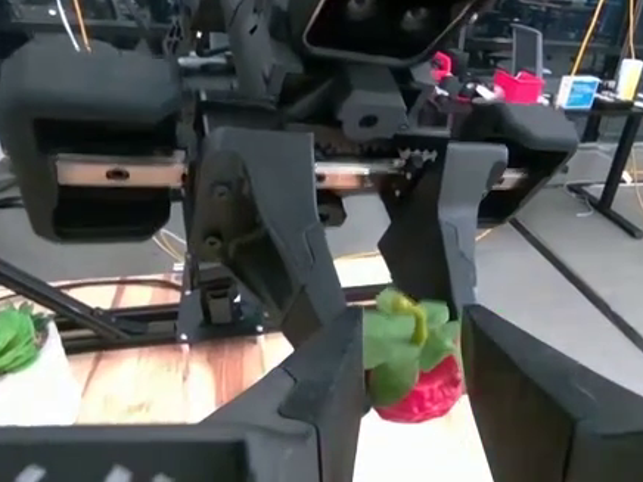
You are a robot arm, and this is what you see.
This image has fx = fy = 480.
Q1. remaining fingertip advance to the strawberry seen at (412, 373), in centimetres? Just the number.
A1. 1.8

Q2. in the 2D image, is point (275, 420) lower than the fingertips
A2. yes

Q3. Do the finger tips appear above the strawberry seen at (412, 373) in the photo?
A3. yes

